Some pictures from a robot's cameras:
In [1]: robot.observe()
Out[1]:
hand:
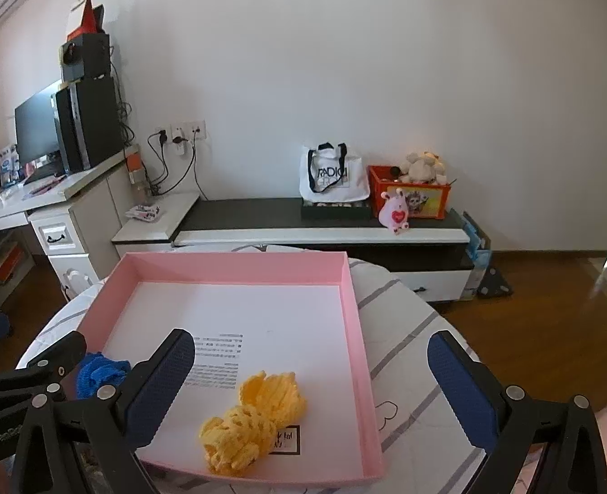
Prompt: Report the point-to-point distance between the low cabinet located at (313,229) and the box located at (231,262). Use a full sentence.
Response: Between the low cabinet located at (313,229) and the box located at (231,262), the distance is 75.2 centimeters.

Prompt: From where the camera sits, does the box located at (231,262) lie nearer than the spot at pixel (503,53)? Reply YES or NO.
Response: YES

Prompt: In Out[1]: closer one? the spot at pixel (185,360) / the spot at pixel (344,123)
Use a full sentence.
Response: Of the spot at pixel (185,360) and the spot at pixel (344,123), the lower depth value goes to the spot at pixel (185,360).

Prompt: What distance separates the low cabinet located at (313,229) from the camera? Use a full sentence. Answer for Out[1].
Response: The range from the camera to the low cabinet located at (313,229) is 106.1 centimeters.

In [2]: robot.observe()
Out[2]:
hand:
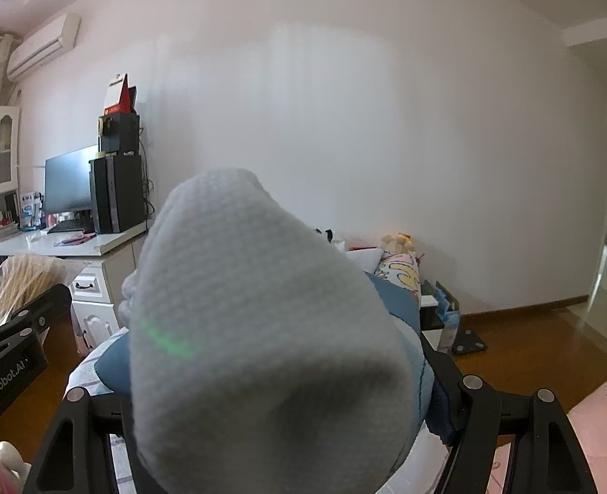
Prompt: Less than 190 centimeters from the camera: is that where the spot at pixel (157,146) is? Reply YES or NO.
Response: YES

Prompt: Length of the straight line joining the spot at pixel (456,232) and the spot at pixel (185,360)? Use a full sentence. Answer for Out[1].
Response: The estimated distance from the spot at pixel (185,360) to the spot at pixel (456,232) is 120.2 centimeters.

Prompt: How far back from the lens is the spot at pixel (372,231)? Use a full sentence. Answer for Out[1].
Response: The range from the camera to the spot at pixel (372,231) is 104.9 centimeters.

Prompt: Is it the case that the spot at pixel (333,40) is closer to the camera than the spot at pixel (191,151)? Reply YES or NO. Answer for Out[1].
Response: YES

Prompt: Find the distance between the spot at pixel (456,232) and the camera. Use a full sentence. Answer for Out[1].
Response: Relative to the camera, the spot at pixel (456,232) sits at a depth of 106.6 centimeters.

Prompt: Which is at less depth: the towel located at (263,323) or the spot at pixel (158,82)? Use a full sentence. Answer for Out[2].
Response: Of the spot at pixel (158,82) and the towel located at (263,323), the one nearer the lens is the towel located at (263,323).

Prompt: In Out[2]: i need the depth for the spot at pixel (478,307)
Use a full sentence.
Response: The spot at pixel (478,307) lies at roughly 169.8 centimeters from the camera.

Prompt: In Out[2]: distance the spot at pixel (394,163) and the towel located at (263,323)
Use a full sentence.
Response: The towel located at (263,323) lies at a distance from the spot at pixel (394,163) of about 152.7 centimeters.

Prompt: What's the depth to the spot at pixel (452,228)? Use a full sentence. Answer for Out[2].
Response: The spot at pixel (452,228) is at a depth of 152.7 centimeters.

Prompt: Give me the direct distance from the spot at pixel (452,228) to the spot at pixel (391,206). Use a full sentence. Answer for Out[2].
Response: Measured point to point, the spot at pixel (452,228) and the spot at pixel (391,206) are 43.3 centimeters apart.

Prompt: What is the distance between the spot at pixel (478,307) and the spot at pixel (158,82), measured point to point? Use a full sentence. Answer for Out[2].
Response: Measured point to point, the spot at pixel (478,307) and the spot at pixel (158,82) are 255.3 centimeters apart.

